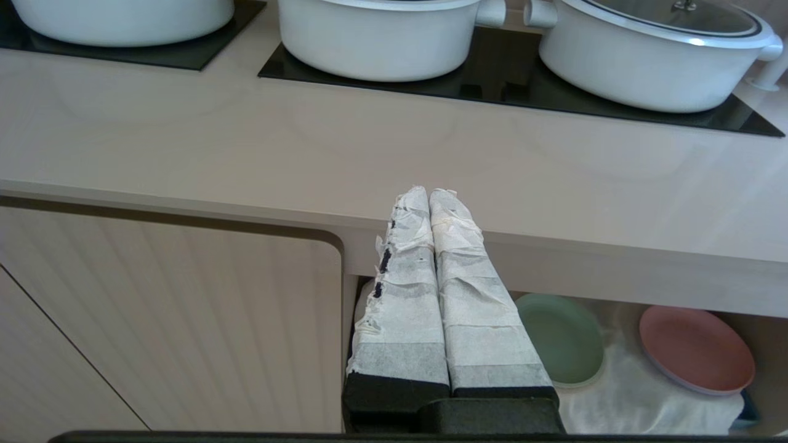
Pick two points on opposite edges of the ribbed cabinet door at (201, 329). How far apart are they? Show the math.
Real span ≈ 40.3 cm
Opposite edges: (49, 315), (339, 342)
Span in the image = √((339 − 49)² + (342 − 315)²) = 291 px
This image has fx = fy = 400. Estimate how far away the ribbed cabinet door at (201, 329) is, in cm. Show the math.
Depth = focal length × real span / span in the image = 400 × 40.3 / 291 = 55.4 cm
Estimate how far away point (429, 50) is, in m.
0.57
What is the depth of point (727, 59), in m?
0.55
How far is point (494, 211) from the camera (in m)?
0.41
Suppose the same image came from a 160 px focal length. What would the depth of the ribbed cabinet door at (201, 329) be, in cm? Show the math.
Depth = focal length × real span / span in the image = 160 × 40.3 / 291 = 22.2 cm
